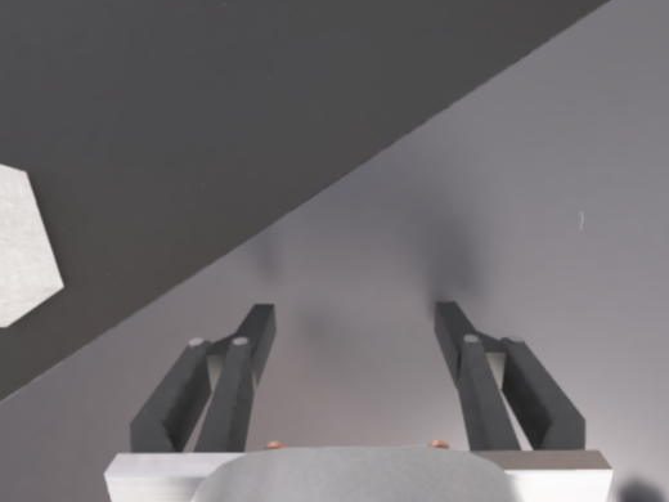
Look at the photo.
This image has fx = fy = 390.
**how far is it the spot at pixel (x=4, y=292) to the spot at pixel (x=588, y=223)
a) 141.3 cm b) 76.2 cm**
a)

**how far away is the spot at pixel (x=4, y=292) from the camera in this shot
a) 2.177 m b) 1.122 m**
b)

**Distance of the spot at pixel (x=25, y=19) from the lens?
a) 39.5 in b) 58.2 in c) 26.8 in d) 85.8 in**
b)

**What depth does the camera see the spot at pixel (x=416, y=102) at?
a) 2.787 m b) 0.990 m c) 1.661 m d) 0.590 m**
b)

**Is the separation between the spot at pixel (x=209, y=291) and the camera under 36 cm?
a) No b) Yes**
b)

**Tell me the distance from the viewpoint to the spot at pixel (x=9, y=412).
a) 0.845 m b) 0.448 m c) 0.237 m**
c)

